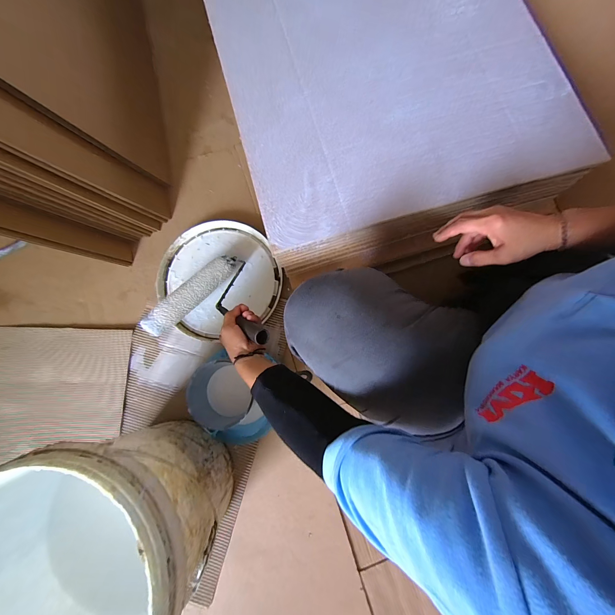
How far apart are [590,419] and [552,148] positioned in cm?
55.4

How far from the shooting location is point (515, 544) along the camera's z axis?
0.462 ft

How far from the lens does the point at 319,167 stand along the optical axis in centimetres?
51.4

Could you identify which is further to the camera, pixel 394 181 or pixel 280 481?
pixel 280 481

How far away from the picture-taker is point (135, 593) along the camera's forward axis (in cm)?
47.6

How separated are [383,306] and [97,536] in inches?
26.02

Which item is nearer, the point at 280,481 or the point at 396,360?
the point at 396,360

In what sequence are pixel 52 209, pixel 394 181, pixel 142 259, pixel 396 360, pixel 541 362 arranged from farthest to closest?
pixel 142 259 → pixel 52 209 → pixel 394 181 → pixel 396 360 → pixel 541 362

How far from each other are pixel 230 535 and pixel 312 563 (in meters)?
0.191

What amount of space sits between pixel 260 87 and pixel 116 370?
2.345ft

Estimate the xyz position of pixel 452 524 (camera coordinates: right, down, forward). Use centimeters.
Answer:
(8.7, 13.0, 16.7)

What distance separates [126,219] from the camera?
0.675m

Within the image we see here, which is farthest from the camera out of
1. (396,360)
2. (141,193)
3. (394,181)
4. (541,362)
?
(141,193)

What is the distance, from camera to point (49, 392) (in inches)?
26.51

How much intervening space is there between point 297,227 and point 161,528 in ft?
1.538

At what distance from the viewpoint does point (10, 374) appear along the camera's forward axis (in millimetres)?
689

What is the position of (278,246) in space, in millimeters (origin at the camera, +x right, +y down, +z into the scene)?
(-51, -108, 492)

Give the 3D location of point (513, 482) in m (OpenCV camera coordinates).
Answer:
(0.120, 0.103, 0.163)

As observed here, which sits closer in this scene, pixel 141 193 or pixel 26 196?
pixel 26 196

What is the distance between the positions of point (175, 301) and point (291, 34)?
60.2cm

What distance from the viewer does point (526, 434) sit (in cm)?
19.0

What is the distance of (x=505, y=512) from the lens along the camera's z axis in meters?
0.152

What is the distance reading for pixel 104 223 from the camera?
64.6 cm
